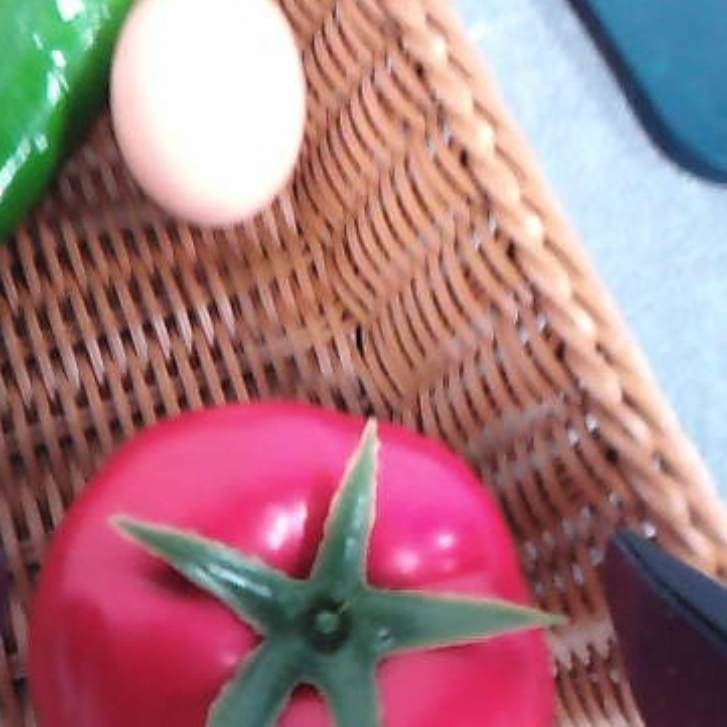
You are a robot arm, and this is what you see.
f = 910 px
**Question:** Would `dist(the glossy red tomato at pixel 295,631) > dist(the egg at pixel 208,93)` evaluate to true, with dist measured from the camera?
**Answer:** No.

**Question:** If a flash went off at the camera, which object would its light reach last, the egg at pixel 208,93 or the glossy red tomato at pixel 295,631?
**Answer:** The egg.

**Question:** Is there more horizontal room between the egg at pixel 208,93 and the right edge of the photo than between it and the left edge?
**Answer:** Yes.

